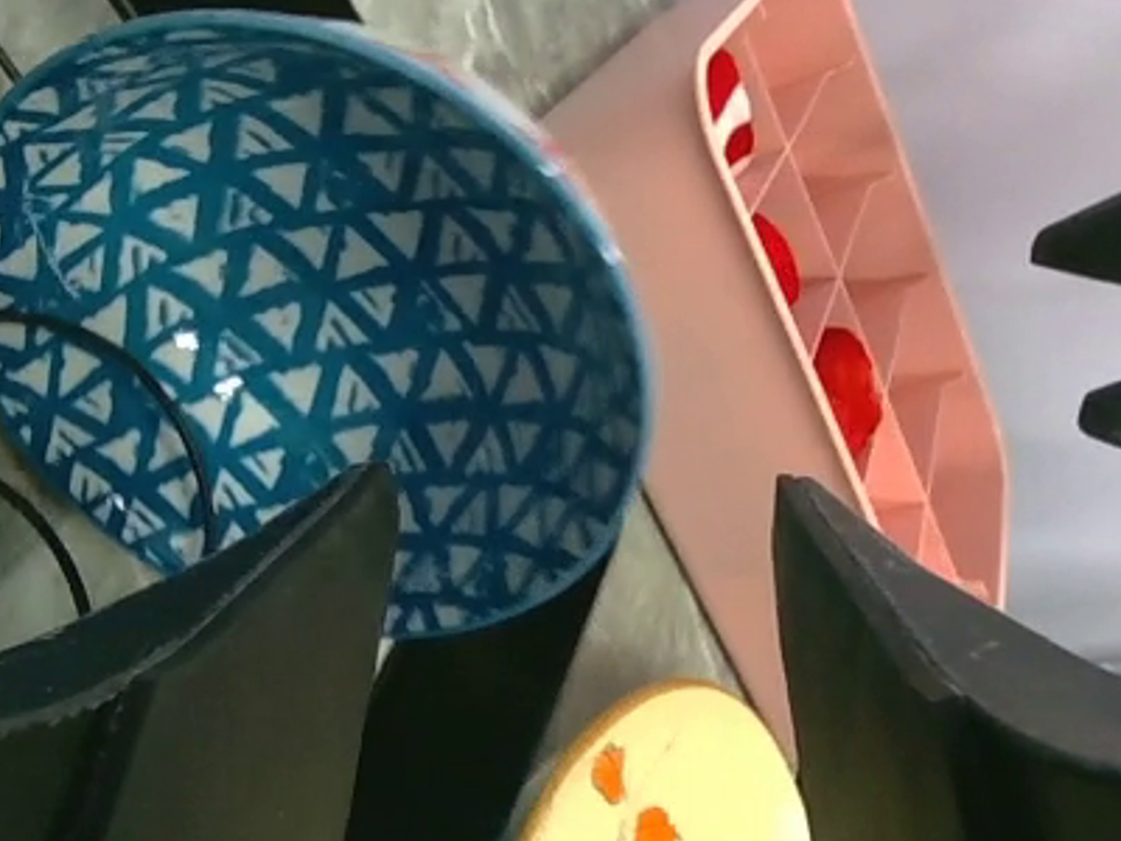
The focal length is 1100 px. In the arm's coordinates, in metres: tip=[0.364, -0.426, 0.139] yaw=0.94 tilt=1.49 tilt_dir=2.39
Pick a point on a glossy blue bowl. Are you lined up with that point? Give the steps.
Glossy blue bowl: pixel (295, 304)
Going straight down, the gripper lands at: (62, 627)
Offset right in the image ≈ -0.007 m (measured parallel to the ground, though from here the point appears right of the landing spot)
Offset up in the image ≈ 0.049 m
Image right, in the arm's axes = (cos(yaw), sin(yaw)) = (cos(0.94), sin(0.94)) = (0.590, 0.808)
Image up, in the arm's axes = (-sin(yaw), cos(yaw)) = (-0.808, 0.590)
Move = offset right · image right + offset up · image up = -0.007 · (0.590, 0.808) + 0.049 · (-0.808, 0.590) = (-0.044, 0.023) m
New position = tip + move = (0.364, -0.426) + (-0.044, 0.023) = (0.320, -0.403) m
Distance to move = √((-0.044)² + 0.023²) = 0.050 m
Lined up (within 0.02 m)? 0.050 ≥ 0.02, so no
